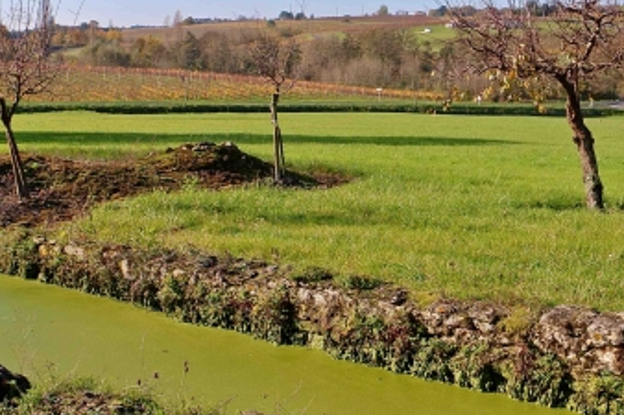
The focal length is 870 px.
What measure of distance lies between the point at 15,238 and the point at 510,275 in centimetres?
726

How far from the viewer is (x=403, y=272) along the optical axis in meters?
9.30

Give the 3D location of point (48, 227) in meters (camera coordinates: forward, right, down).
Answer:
(13.16, -3.95, 0.31)

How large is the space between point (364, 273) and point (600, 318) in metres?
2.66

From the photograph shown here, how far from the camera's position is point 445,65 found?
14523mm

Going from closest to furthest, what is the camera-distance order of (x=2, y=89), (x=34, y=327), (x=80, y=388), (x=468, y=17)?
(x=80, y=388), (x=34, y=327), (x=468, y=17), (x=2, y=89)

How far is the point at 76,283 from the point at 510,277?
18.4 ft

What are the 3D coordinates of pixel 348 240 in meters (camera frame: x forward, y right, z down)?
(11.15, 0.46, 0.42)

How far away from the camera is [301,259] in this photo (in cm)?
1009

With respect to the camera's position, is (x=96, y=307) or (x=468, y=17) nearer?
(x=96, y=307)

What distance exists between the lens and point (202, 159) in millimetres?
17949

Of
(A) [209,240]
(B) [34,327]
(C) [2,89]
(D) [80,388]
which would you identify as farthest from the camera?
(C) [2,89]

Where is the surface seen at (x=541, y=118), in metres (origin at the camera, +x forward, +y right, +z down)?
(51.21, 13.48, -5.19)

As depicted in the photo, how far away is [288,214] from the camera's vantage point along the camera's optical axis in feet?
44.2

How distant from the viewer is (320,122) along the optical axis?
41.3 m

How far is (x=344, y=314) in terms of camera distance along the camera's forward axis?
8576 mm

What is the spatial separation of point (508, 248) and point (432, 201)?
4.08m

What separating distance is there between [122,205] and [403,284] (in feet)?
22.6

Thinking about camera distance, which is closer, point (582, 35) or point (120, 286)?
point (120, 286)

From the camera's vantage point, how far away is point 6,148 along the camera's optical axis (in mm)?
21231

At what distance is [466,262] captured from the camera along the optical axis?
965cm

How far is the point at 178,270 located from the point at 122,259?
3.51 ft

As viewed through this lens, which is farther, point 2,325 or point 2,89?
point 2,89
